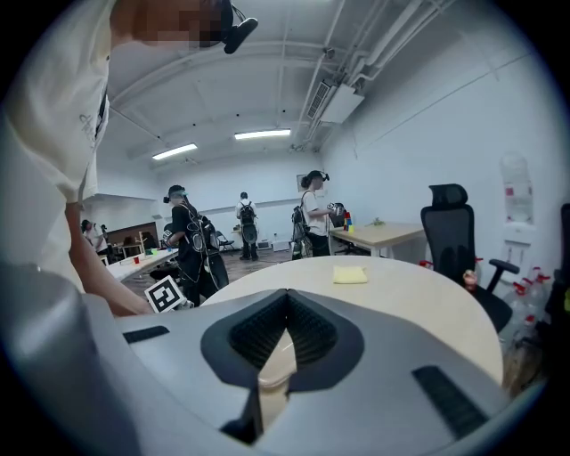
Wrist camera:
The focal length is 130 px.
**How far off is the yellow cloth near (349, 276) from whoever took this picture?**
53 centimeters

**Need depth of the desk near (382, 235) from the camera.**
107 centimeters

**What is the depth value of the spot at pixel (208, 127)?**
248 centimeters

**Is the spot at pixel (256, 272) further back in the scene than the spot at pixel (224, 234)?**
no

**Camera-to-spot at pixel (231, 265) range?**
282 centimeters

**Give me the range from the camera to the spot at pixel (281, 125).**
287 centimeters

